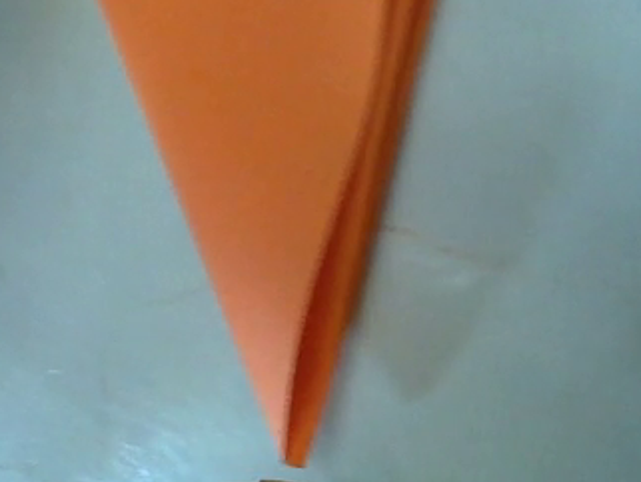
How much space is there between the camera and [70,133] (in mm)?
118

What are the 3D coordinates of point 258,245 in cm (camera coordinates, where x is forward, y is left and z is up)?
(9.7, 0.8, 0.0)

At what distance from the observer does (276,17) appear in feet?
0.281

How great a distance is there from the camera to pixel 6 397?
154mm

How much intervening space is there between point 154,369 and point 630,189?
0.076m

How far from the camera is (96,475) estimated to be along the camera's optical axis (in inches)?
5.53

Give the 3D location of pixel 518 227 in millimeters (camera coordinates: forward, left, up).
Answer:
(78, -19, 1)

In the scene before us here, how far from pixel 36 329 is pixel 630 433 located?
0.102 m

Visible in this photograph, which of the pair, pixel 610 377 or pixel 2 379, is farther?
pixel 2 379

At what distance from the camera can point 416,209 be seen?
84 millimetres

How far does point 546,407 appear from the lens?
8.1 cm

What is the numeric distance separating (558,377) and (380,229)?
24 millimetres

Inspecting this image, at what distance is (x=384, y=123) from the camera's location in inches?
3.22

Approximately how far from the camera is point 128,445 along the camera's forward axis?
0.131 m

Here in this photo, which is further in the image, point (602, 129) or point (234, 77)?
point (234, 77)

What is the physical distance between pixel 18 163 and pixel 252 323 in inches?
2.21

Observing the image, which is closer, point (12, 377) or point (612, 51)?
point (612, 51)

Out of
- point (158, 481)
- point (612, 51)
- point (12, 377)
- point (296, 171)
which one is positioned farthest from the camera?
point (12, 377)

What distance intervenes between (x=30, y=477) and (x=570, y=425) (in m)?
0.118

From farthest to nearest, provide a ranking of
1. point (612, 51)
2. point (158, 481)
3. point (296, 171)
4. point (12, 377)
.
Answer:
1. point (12, 377)
2. point (158, 481)
3. point (296, 171)
4. point (612, 51)

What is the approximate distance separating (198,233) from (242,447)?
3.3cm

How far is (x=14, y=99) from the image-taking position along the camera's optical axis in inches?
4.91

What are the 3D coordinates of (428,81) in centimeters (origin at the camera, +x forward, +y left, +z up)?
(7.9, -1.1, 1.6)
